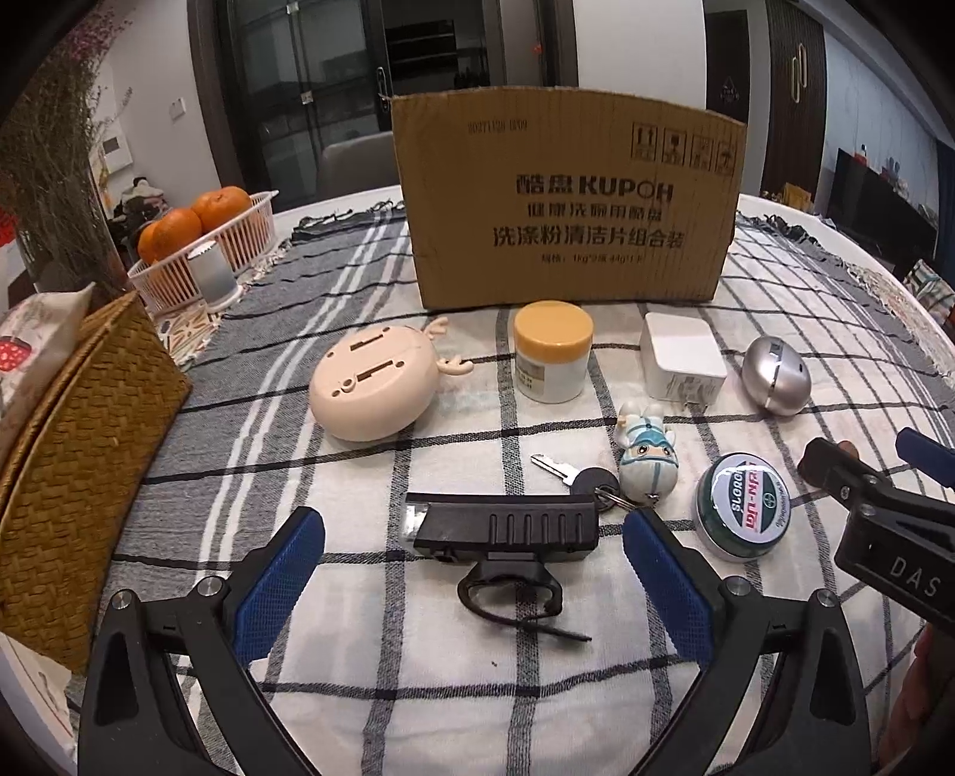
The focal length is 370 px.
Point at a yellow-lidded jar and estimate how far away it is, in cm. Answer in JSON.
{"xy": [553, 352], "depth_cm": 16.4}
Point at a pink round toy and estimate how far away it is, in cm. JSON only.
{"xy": [373, 385], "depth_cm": 16.0}
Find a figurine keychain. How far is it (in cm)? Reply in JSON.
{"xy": [648, 457], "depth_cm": 13.2}
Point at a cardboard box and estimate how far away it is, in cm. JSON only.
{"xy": [567, 203], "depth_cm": 18.8}
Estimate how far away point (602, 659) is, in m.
0.10
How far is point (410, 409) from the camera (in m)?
0.16
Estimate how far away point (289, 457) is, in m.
0.18
